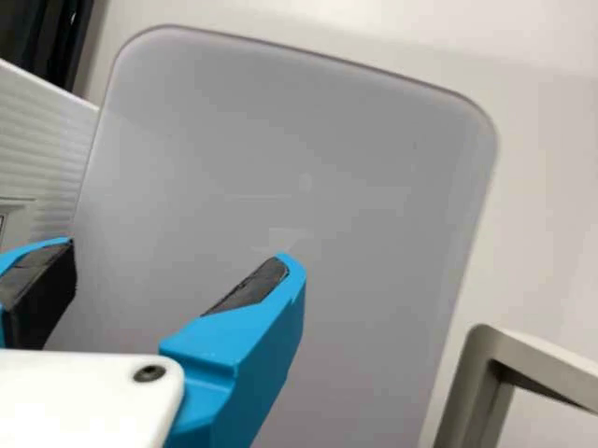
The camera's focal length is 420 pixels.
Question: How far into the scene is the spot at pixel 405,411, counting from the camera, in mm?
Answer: 272 millimetres

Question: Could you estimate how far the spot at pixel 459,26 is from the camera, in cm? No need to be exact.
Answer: 80 centimetres

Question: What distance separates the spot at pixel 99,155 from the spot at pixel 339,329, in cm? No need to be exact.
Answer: 20 centimetres

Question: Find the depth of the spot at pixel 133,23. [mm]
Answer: 923 millimetres

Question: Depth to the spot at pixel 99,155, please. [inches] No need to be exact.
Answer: 11 inches

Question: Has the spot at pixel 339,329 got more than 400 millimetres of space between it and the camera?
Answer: No

